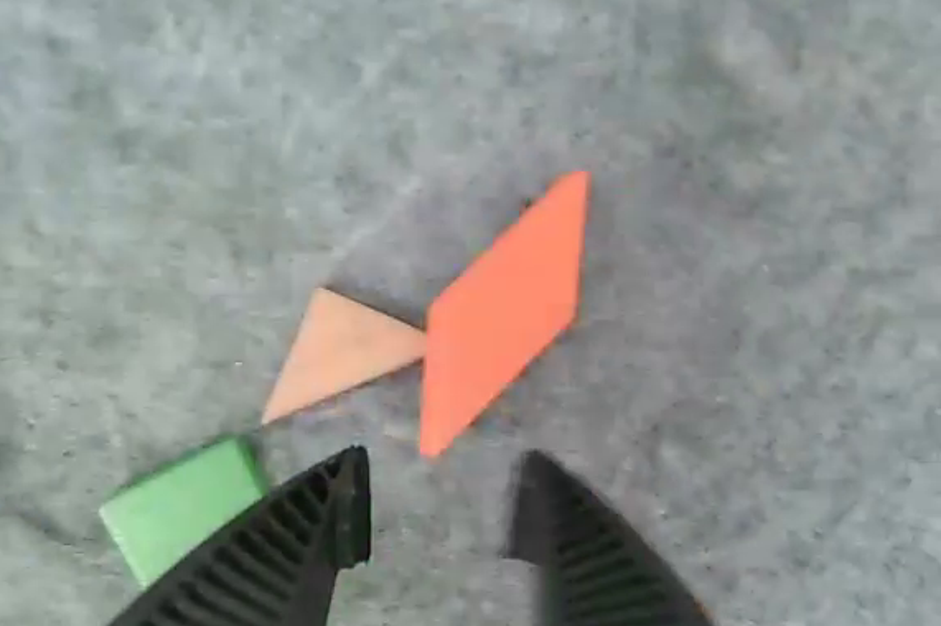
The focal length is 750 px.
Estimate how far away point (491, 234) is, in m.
0.182
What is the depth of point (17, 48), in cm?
16.6
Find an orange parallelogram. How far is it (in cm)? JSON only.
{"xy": [505, 310], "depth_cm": 17.7}
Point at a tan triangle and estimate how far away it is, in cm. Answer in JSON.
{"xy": [340, 358], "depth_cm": 18.1}
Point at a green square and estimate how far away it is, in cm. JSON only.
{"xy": [185, 506], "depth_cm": 17.5}
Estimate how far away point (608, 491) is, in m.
0.195
